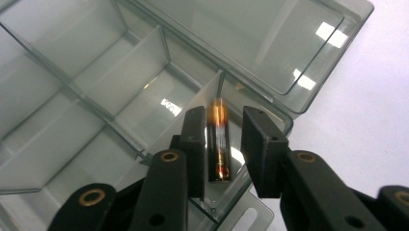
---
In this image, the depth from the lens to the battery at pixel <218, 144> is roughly 5.0 in.
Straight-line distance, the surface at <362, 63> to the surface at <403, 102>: 1.6 in.
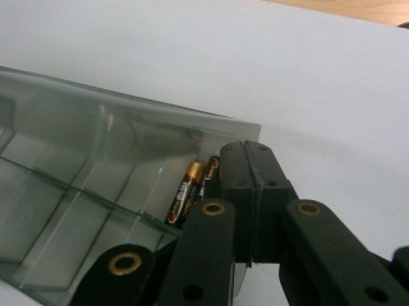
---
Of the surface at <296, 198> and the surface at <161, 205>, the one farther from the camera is the surface at <161, 205>.
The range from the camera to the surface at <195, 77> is 10.5 in.
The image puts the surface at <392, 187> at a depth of 7.1 in.
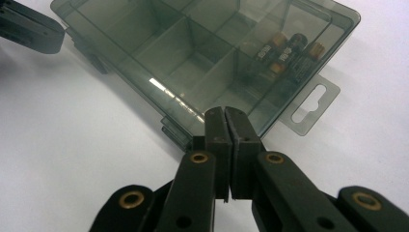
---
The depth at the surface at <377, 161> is 5.7 in.
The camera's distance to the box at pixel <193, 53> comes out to 7.6 in.
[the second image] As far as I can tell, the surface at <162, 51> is 11.7 in from the camera.
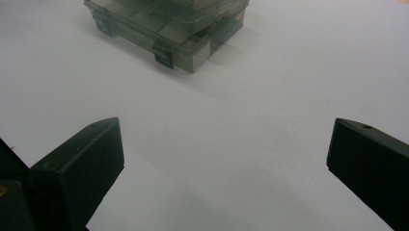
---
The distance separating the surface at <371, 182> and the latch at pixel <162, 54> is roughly 9.0 in.
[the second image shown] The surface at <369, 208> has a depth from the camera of 7.0 in.
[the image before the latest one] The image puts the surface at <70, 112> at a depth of 7.3 in.
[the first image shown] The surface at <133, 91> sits 6.0 in from the camera.
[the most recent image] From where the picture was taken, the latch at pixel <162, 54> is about 9.8 in away.
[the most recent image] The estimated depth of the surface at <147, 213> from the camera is 7.0 in.
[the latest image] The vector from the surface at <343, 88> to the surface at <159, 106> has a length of 8.6 in.
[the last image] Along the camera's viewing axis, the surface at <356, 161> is 3.1 in out.
